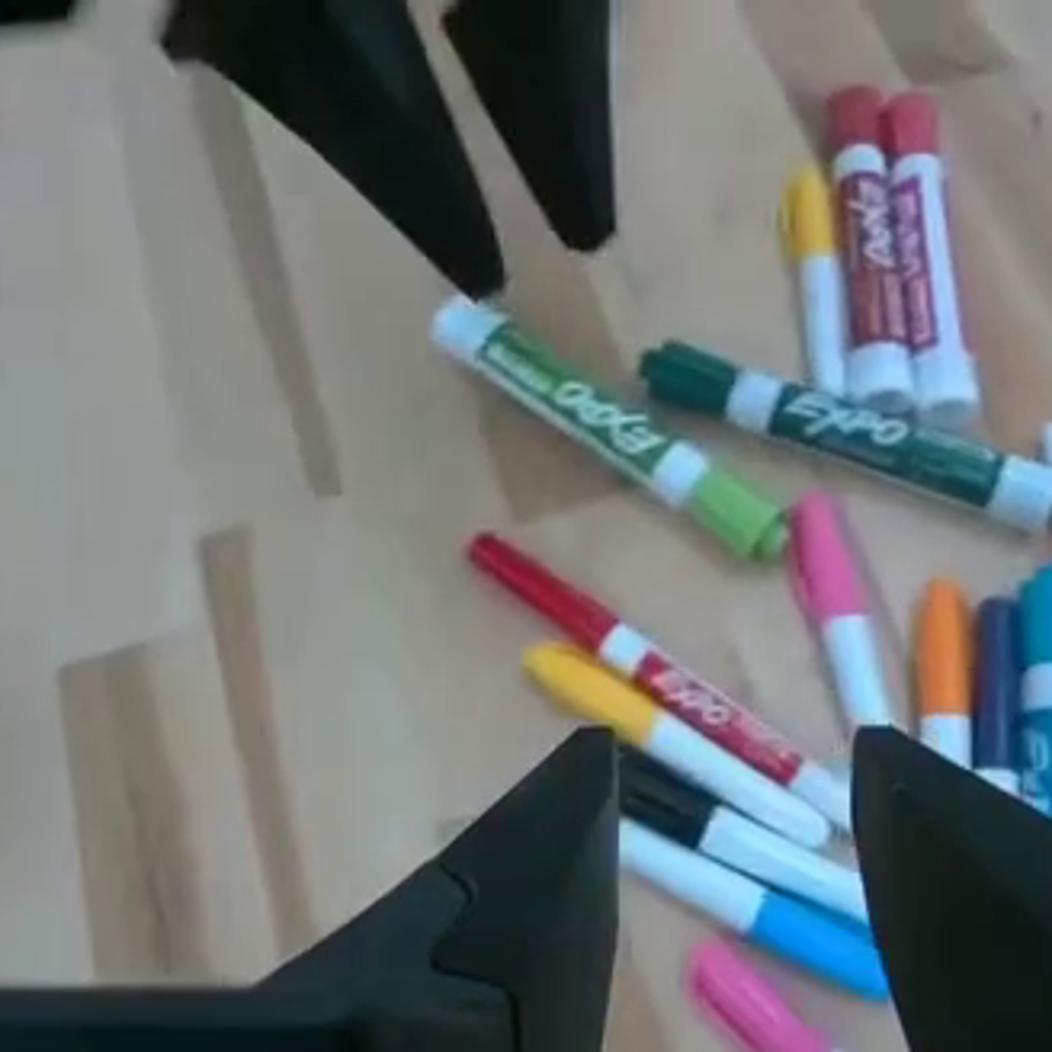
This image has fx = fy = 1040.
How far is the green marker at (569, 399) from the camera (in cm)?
30.7
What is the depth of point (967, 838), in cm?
7.7
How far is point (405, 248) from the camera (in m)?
0.336
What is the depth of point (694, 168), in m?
0.348
